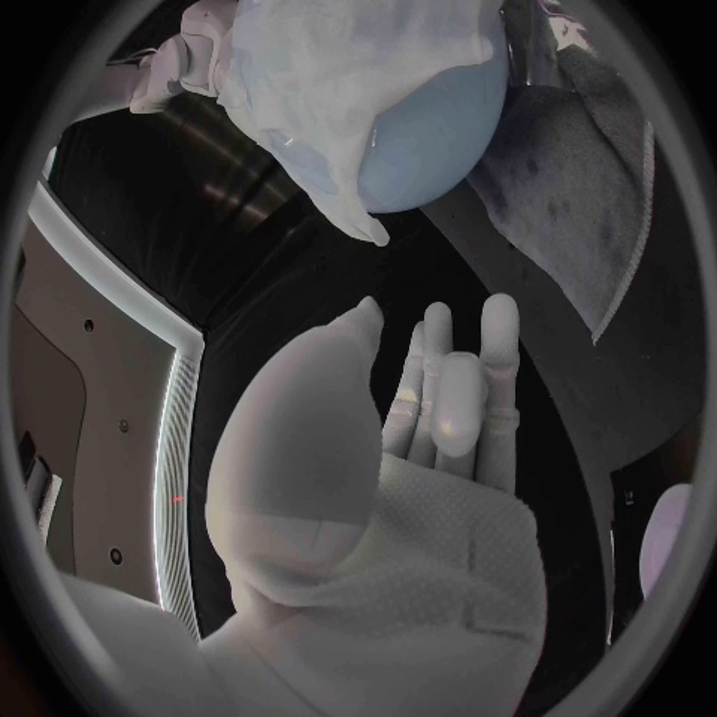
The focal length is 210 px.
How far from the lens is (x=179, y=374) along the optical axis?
110.9 centimetres

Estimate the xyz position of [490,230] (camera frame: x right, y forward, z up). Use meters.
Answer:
(0.146, 0.181, 0.115)

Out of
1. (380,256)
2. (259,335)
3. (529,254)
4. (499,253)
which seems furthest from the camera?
(259,335)

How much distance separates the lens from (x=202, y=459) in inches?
36.97

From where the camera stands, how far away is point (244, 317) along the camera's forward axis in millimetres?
1133

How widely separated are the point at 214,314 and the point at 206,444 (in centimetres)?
81.2

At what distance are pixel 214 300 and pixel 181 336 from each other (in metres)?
0.351

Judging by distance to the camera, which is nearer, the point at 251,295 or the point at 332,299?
the point at 332,299

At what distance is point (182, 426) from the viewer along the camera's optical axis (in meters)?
1.035

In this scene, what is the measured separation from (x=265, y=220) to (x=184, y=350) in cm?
98.0

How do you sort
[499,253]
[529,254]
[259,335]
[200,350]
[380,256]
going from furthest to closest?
[200,350]
[259,335]
[380,256]
[499,253]
[529,254]

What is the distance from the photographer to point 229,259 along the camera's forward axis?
3.598 feet

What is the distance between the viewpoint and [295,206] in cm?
101.7

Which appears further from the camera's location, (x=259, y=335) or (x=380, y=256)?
(x=259, y=335)

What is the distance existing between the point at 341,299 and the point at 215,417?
3.006 ft

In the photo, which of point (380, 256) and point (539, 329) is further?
point (380, 256)

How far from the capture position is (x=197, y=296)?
118.0 cm

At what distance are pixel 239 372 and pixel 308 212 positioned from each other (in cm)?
83.3

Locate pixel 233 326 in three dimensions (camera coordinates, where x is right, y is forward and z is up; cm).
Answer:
(-83.0, 117.2, 17.5)

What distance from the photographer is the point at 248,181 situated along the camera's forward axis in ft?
2.779

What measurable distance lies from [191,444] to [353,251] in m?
1.401

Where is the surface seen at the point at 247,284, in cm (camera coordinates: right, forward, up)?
(-76.8, 121.7, 40.9)

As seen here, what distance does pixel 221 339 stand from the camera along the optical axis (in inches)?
47.65
